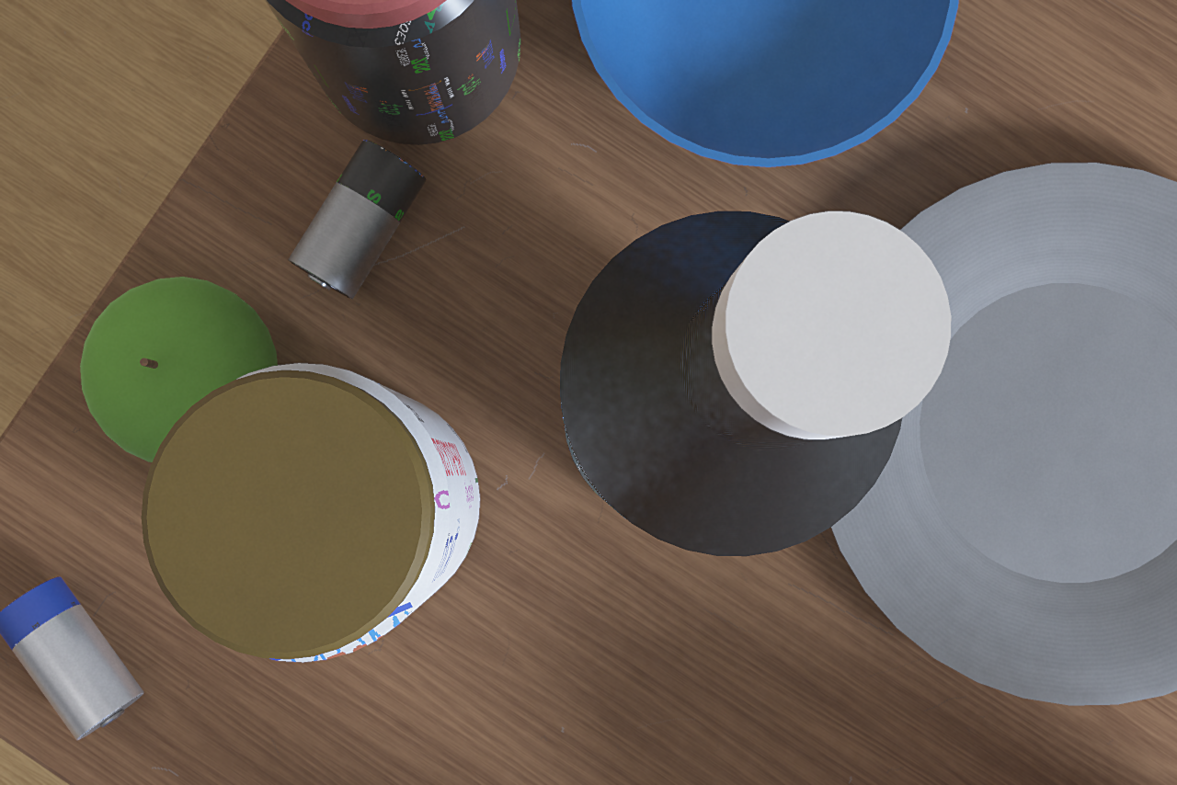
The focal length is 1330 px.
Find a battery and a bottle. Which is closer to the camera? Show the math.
Battery: at (68, 657), depth ≈ 44.4 cm
Bottle: at (765, 360), depth ≈ 17.6 cm
Depths: 17.6 < 44.4
Answer: bottle
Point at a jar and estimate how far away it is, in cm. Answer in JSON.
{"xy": [306, 511], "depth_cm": 33.2}
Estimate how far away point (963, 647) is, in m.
0.458
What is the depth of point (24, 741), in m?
0.467
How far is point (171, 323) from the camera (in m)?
0.420
